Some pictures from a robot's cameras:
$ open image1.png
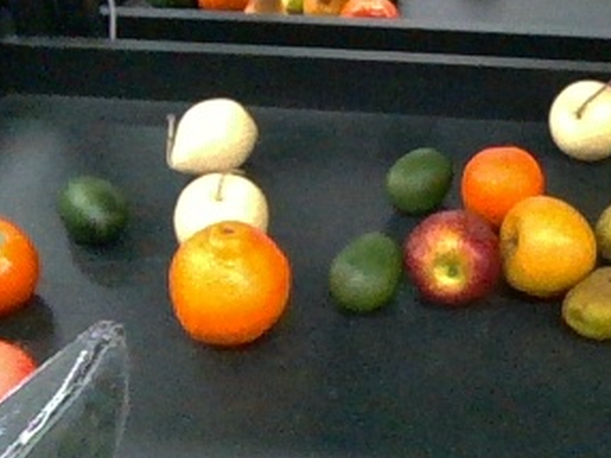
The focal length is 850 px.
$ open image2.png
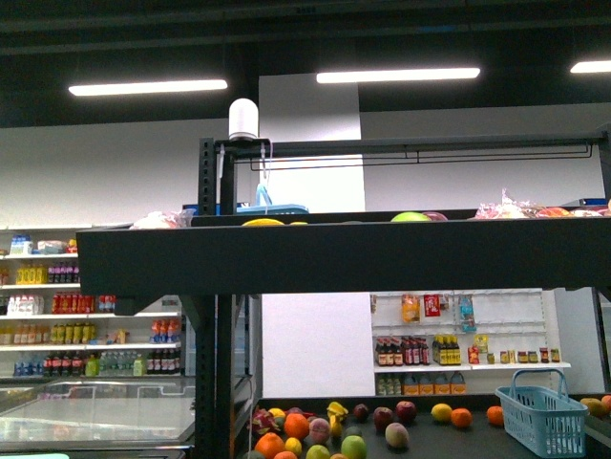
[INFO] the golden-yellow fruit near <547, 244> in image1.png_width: 82mm
